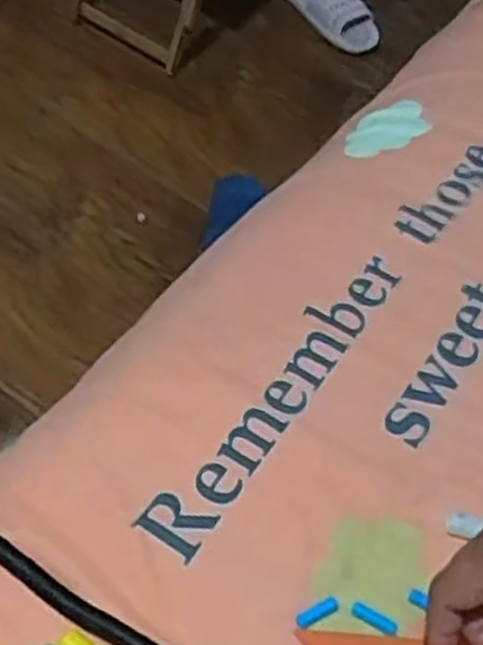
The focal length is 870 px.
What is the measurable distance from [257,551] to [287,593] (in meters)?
0.030

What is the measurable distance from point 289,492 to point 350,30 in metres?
1.204

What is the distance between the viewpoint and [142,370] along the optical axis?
2.048 ft

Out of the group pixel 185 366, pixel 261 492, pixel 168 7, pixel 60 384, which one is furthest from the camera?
pixel 168 7

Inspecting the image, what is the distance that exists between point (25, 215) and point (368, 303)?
76.1 centimetres

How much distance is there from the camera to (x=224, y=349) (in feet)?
2.067

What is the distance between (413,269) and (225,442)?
0.208m

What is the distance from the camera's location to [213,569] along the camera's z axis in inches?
21.02

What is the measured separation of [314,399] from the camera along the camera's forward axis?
0.598m

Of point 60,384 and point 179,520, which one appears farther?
point 60,384

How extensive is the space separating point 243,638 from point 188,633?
31 millimetres

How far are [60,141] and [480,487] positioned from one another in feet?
3.261

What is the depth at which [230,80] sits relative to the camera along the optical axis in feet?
4.934

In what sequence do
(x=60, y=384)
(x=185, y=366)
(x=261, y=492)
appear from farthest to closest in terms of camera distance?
(x=60, y=384) → (x=185, y=366) → (x=261, y=492)

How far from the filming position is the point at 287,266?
0.679m

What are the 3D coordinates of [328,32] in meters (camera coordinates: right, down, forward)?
(0.160, -0.536, 1.571)

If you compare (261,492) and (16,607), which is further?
(261,492)

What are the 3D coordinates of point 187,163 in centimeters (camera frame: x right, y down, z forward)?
(-8.5, -25.1, 136.4)

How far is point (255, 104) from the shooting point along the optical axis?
1.476m

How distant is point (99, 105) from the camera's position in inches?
56.20

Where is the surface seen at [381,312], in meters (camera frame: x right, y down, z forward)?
(0.103, -0.008, 0.649)

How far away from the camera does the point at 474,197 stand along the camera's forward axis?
2.356 feet
